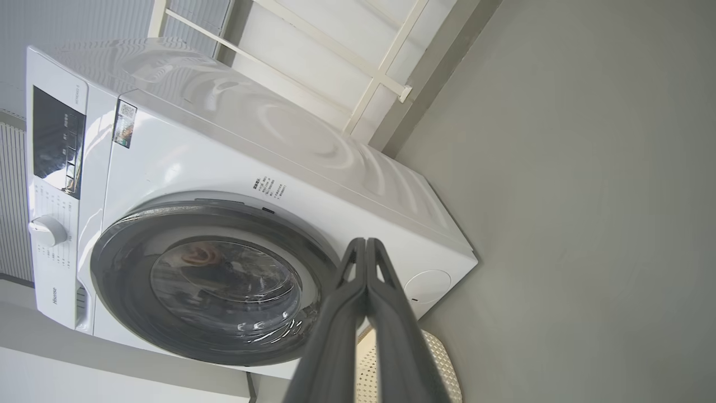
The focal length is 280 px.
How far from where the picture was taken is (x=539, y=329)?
1.353ft

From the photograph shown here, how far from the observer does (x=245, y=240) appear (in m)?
0.432

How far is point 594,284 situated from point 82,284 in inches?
33.35

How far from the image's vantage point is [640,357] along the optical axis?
0.296 m

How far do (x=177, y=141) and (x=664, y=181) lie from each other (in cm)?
64.4

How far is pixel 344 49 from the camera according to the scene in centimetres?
101.2

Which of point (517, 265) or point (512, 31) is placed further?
point (512, 31)

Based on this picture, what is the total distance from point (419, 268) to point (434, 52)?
2.822 ft

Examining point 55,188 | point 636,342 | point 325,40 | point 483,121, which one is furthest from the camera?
point 325,40

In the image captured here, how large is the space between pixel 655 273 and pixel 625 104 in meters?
0.266

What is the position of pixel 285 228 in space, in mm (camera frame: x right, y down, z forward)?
(-110, 41, 420)

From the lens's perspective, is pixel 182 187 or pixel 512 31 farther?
pixel 512 31

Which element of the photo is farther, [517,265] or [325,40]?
[325,40]

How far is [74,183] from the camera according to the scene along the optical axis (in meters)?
0.391

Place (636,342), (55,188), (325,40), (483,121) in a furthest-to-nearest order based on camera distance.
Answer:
(325,40)
(483,121)
(55,188)
(636,342)

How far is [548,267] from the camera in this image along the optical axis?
1.433 ft

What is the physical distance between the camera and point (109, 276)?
44.0 cm

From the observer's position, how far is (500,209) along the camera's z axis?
56.7 centimetres

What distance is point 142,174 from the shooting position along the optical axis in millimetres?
387

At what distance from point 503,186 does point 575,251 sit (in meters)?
0.207

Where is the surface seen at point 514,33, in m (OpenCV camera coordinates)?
(0.436, -0.467, 0.742)

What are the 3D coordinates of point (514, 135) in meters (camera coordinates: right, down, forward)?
(0.351, -0.148, 0.609)

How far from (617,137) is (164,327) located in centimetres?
86.1
